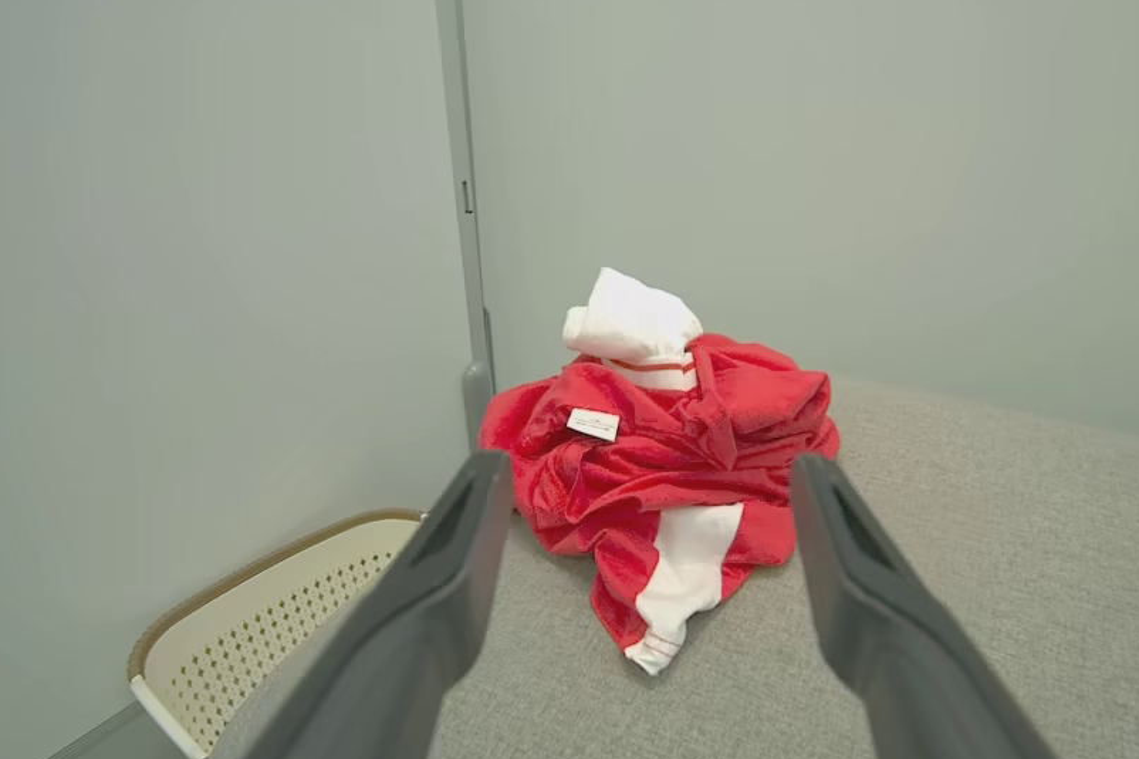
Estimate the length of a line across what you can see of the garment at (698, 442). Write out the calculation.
True size ≈ 15.9 cm
Opposite edges: (554, 552), (797, 368)
Apparent size = √((797 - 554)² + (552 - 368)²) = 305 px
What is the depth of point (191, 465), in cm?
59.6
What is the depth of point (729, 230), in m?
0.859
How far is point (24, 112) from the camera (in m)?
0.427
